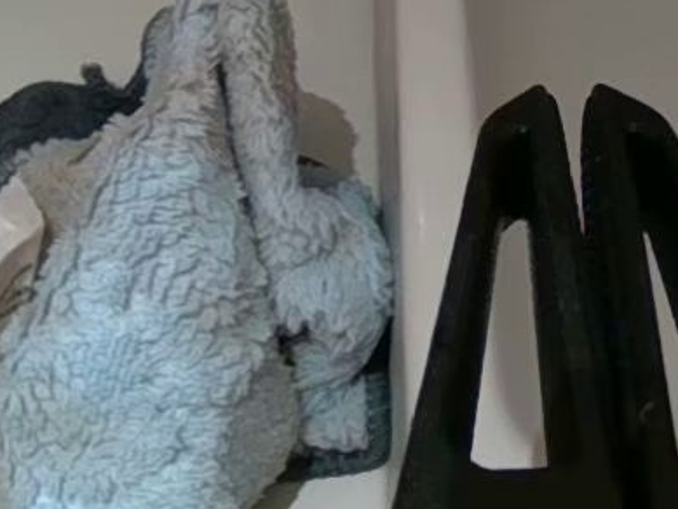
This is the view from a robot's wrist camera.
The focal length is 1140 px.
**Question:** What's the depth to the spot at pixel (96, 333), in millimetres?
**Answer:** 199 millimetres

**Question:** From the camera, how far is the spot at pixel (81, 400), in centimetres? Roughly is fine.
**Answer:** 20 centimetres

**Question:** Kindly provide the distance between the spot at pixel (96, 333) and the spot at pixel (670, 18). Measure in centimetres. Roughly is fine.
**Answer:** 25 centimetres

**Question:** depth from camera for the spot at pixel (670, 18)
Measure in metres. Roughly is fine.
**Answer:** 0.37 metres

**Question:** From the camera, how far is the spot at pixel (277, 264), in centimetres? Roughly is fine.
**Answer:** 22 centimetres

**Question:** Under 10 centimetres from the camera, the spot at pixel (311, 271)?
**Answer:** No

